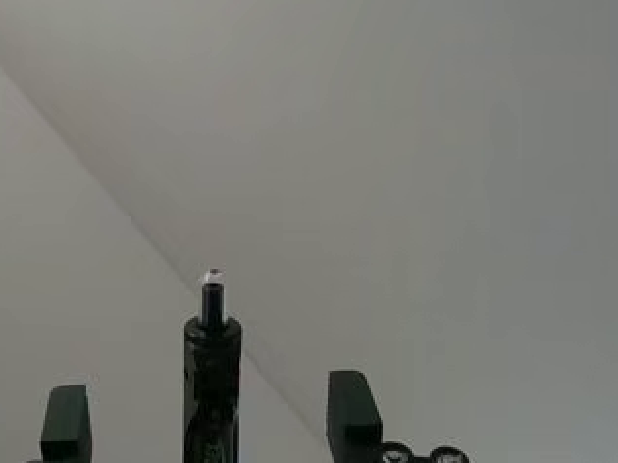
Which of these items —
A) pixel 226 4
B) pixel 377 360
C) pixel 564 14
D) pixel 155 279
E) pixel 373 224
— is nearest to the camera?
pixel 564 14

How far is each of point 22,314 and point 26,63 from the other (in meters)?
0.266

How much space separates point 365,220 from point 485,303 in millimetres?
91

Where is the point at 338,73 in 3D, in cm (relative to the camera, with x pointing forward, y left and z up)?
(44.3, -1.6, 9.0)

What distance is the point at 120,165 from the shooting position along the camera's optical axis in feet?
2.561

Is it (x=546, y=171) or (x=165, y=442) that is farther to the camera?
(x=165, y=442)

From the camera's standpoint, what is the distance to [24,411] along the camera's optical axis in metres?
0.763

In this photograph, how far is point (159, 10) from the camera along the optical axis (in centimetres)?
52.8

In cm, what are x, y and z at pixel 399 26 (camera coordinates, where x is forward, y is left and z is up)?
(38.8, -4.4, 10.2)

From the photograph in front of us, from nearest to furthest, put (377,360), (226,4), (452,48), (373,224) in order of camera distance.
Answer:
(452,48) < (226,4) < (373,224) < (377,360)

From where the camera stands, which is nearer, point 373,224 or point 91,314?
point 373,224

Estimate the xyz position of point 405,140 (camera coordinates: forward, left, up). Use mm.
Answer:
(445, -53, 52)

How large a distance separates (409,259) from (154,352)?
414 mm

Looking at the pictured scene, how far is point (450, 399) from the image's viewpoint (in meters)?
0.614

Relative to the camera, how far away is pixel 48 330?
79.4cm

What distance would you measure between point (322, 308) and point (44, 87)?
381 millimetres

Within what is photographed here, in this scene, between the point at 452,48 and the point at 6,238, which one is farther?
the point at 6,238

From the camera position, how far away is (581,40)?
0.327 meters

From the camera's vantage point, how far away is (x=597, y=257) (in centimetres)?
40.7

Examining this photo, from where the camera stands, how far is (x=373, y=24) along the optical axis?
39.9 centimetres

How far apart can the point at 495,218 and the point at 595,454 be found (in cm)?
18.9

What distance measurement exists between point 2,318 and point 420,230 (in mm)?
486

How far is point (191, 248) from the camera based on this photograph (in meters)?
0.793
